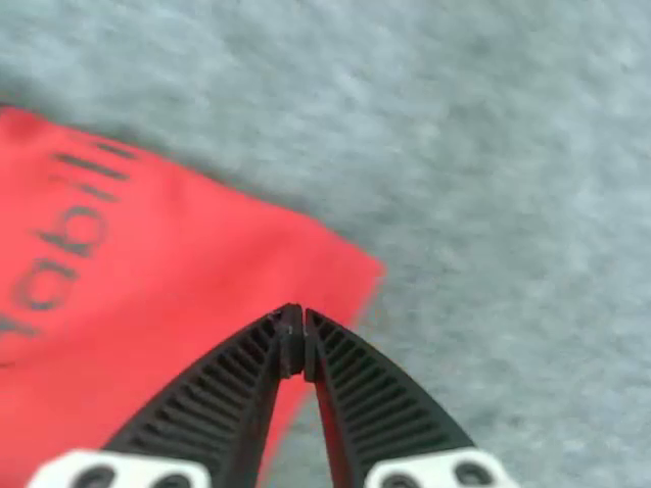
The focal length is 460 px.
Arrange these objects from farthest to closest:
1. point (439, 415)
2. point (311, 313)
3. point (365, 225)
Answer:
point (365, 225) → point (311, 313) → point (439, 415)

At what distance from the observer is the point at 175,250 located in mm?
138

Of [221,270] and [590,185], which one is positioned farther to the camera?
[590,185]

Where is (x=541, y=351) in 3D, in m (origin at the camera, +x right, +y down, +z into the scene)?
(0.083, 0.041, 0.175)

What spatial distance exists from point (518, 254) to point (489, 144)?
0.042m

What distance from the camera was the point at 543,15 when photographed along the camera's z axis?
0.515ft

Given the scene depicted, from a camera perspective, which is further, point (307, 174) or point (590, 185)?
point (590, 185)

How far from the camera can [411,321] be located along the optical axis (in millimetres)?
160

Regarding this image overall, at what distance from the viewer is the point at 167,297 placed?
0.446ft

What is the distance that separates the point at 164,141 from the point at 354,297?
0.076m

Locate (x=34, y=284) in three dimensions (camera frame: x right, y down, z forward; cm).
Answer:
(-7.9, 1.1, 12.7)

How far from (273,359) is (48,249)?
0.234 feet

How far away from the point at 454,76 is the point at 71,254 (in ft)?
0.425

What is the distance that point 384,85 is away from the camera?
14.7cm

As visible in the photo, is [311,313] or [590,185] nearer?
[311,313]

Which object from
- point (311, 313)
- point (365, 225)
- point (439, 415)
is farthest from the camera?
point (365, 225)

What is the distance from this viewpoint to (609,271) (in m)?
0.179

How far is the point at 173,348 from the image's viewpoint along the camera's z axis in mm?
136

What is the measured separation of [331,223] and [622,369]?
139 mm

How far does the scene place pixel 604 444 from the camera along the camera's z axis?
0.190 meters

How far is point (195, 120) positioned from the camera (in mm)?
135

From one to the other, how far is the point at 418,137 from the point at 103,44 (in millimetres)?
96

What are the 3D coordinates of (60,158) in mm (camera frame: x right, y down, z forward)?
(-72, -23, 128)
